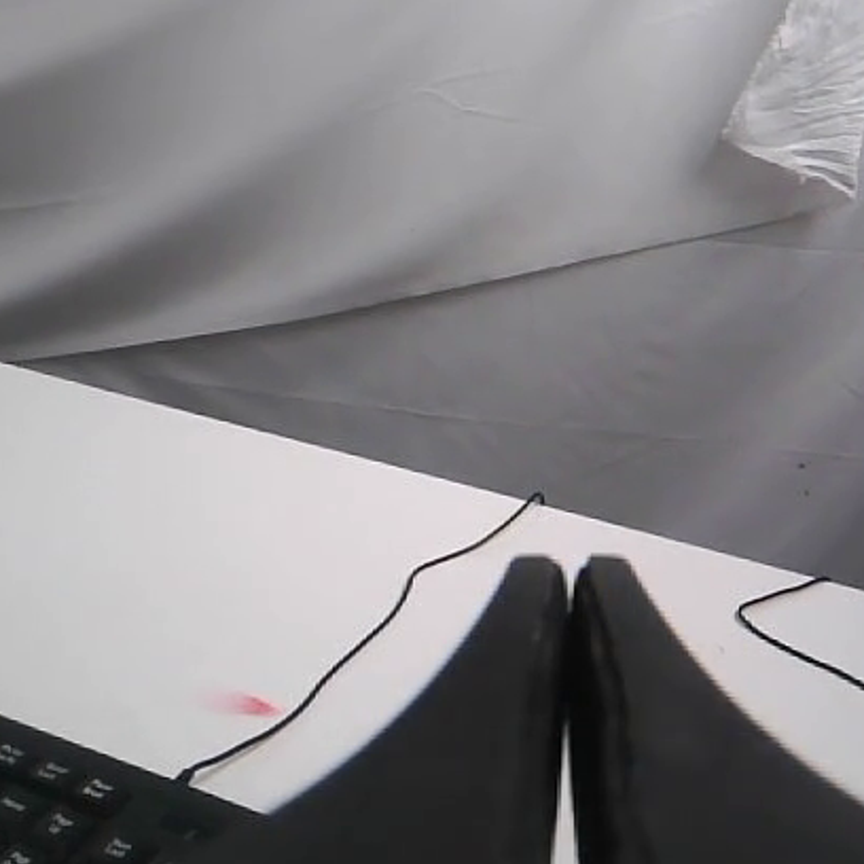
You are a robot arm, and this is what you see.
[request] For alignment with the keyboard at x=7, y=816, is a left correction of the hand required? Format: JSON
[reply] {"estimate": true}
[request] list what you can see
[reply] gripper fingers, keyboard, black cables, white table, red mark, grey fabric, clear plastic
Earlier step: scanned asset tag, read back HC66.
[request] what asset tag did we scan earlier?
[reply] The scanned asset tag was HC66.
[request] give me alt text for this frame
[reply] Black gripper fingers over a white table with a keyboard at the corner and grey fabric behind.
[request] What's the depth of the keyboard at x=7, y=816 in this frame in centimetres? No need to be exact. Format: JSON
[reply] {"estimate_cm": 35}
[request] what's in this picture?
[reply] A wrist-camera view of a white table with two black gripper fingers, part of a black keyboard, black cables and a red mark, with grey fabric hanging behind.
